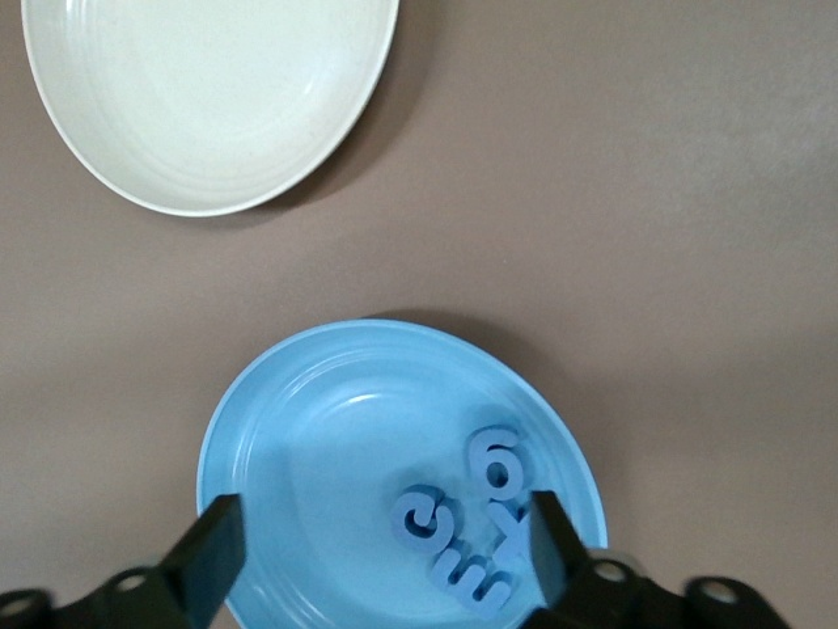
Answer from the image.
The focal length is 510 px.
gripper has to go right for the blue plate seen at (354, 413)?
no

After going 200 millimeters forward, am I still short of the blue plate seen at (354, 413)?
no

